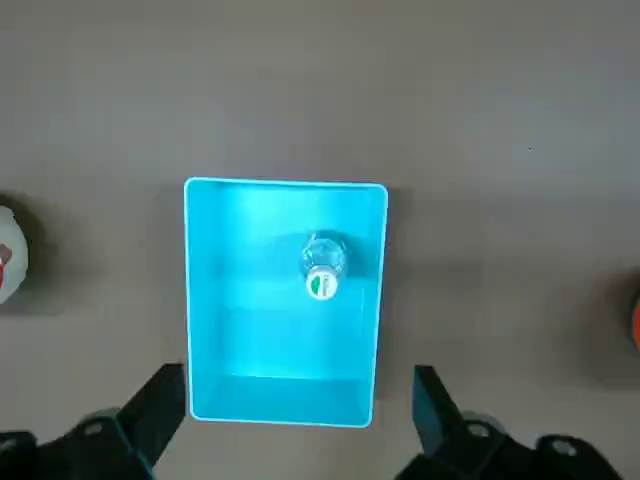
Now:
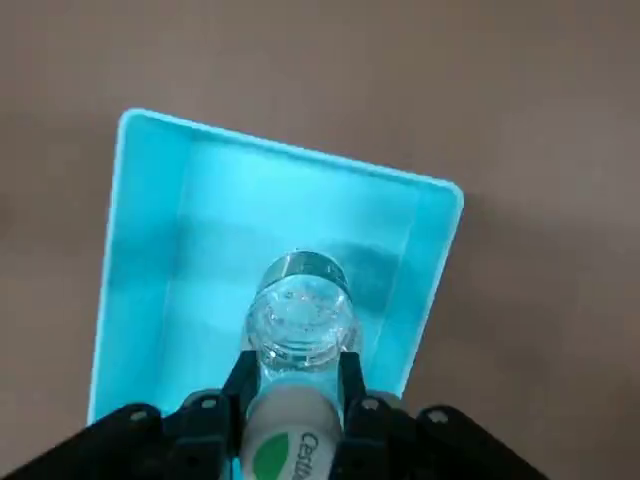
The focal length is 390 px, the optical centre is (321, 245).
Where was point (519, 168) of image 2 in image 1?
[426, 166]
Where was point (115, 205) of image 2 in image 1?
[189, 236]
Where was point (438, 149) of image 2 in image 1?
[373, 164]
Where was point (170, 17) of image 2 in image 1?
[191, 117]
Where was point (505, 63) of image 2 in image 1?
[401, 105]
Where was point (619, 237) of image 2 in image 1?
[499, 196]
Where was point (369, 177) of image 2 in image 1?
[334, 190]
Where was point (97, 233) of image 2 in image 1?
[165, 262]
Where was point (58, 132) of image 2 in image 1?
[131, 202]
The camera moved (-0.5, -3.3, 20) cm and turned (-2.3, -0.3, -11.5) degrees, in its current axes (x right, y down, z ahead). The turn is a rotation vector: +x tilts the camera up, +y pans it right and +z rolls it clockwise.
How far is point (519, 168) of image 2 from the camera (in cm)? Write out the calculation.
In image 1: (426, 166)
Lens distortion: small
Corrected for the turn = (426, 166) rotated by (2.3, 0.3, 11.5) degrees = (444, 173)
Shift in x = 444 - 519 = -75 px
Pixels from centre = 444 - 321 = 123 px
Depth = (focal length * move right - pixels from centre * move ahead) / shift = (390 * (-0.5) - 123 * 20) / (-75) = (-195 - 2460) / (-75) = -2655 / (-75) = 35.4 cm
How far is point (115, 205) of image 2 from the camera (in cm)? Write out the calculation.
In image 1: (189, 236)
Lens distortion: small
Corrected for the turn = (189, 236) rotated by (2.3, 0.3, 11.5) degrees = (197, 194)
Shift in x = 197 - 115 = 82 px
Pixels from centre = 197 - 321 = -124 px
Depth = (focal length * move right - pixels from centre * move ahead) / shift = (390 * (-0.5) - (-124) * 20) / 82 = (-195 - (-2480)) / 82 = 2285 / 82 = 27.9 cm
